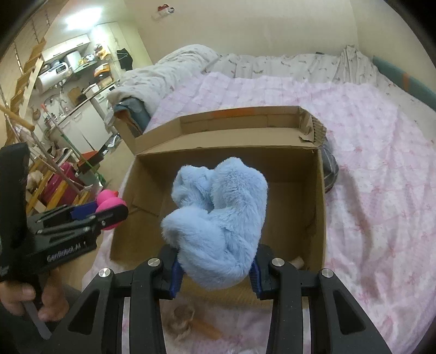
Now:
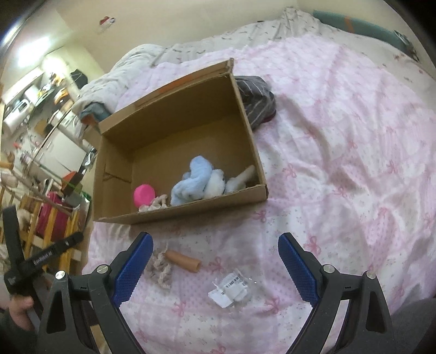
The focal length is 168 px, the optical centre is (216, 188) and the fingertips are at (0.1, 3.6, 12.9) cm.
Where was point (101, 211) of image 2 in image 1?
[121, 251]
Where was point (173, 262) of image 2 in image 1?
[194, 327]
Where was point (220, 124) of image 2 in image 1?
[278, 189]
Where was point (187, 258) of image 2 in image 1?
[209, 326]
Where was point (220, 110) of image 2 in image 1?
[283, 175]
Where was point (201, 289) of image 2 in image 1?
[215, 353]
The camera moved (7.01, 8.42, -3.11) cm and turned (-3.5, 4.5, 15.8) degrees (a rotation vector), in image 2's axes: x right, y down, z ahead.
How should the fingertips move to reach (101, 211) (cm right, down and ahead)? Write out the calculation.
In image 1: (121, 251)
Lens distortion: too large to triangulate
Depth by eye ≈ 25.2 cm
Right of the camera ≈ -21.0 cm
Down from the camera ≈ 4.1 cm
Offset = (right, down, depth) - fingertips = (-21.0, 4.1, 25.2) - (0.1, 3.6, 12.9) = (-21.1, 0.5, 12.3) cm
Between the fingers? no
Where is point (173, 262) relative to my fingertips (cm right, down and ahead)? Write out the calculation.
In image 1: (194, 327)
Lens distortion: too large to triangulate
Depth by eye ≈ 22.1 cm
Right of the camera ≈ -6.2 cm
Down from the camera ≈ 10.7 cm
Offset = (right, down, depth) - fingertips = (-6.2, 10.7, 22.1) - (0.1, 3.6, 12.9) = (-6.3, 7.1, 9.2) cm
Between the fingers? no
